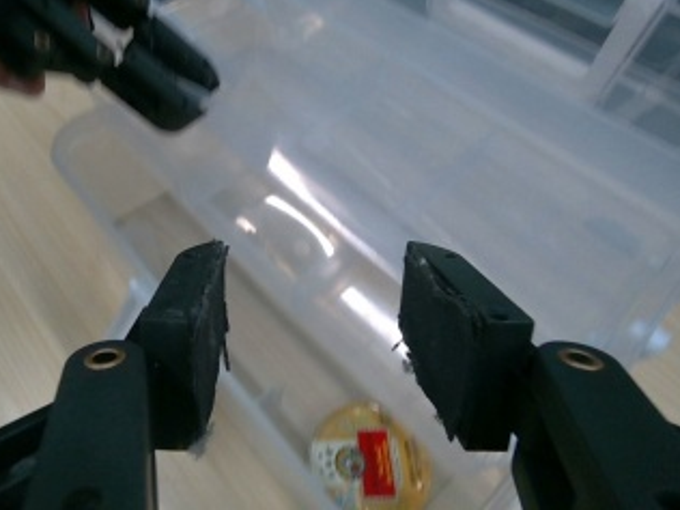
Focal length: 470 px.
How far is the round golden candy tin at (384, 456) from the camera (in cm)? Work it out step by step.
Actual size ~ 7.0 cm
Edge pixels: (310, 456), (427, 456)
Size in the image = 427 - 310 = 117 px
Distance from the camera = focal length * actual size / size in the image = 470 * 7.0 / 117 = 28.1 cm
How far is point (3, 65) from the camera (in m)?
0.16
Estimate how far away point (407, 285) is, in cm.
9.7
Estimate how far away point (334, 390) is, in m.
0.31
